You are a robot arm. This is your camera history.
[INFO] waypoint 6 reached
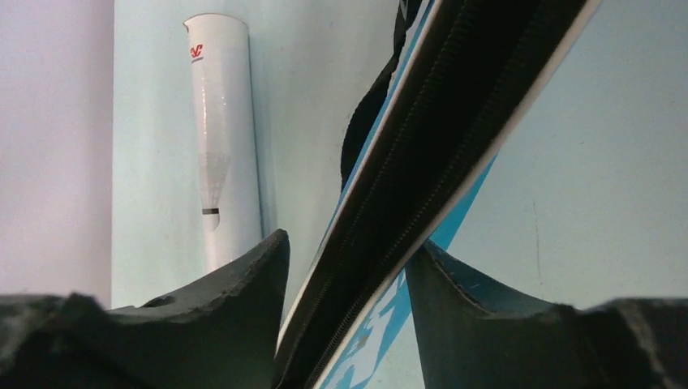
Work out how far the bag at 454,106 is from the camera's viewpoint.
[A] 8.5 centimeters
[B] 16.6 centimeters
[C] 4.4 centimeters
A

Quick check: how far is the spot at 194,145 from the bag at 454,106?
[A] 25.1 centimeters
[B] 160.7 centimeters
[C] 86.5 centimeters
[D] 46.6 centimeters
D

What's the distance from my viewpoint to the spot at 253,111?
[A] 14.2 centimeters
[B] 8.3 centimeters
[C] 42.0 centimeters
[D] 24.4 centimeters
C

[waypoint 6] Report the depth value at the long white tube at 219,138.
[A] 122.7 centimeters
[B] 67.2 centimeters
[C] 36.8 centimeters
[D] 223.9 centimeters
C

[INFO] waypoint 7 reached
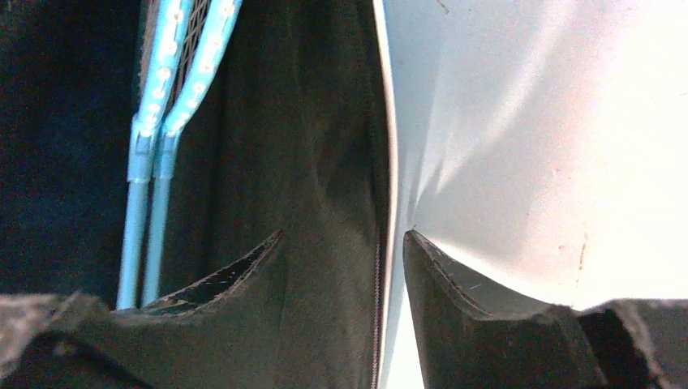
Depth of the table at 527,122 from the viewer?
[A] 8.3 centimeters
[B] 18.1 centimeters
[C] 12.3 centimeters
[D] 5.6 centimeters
C

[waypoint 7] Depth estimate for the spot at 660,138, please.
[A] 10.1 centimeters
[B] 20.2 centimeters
A

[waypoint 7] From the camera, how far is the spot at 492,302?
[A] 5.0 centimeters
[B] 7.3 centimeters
B

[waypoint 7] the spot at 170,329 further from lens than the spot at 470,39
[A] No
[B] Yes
A

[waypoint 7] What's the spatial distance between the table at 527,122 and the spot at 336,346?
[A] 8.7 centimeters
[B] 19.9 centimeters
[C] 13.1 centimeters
C

